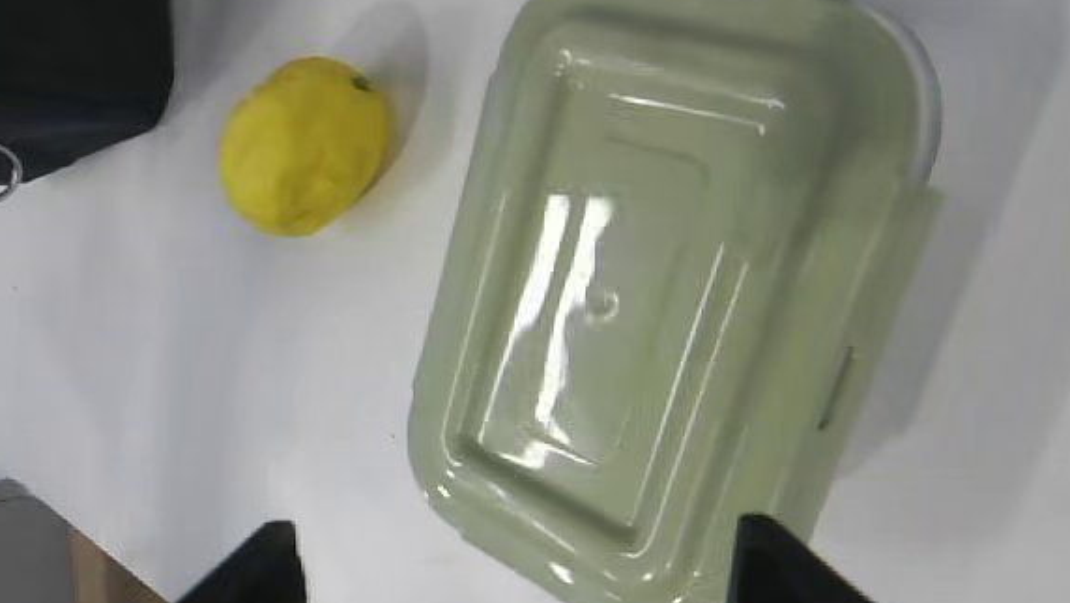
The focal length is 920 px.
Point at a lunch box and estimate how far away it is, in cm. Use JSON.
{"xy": [665, 308], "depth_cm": 20.4}
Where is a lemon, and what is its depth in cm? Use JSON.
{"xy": [302, 145], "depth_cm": 29.3}
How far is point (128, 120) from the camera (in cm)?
39.0
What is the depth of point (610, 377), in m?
0.213
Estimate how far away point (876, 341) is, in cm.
19.2
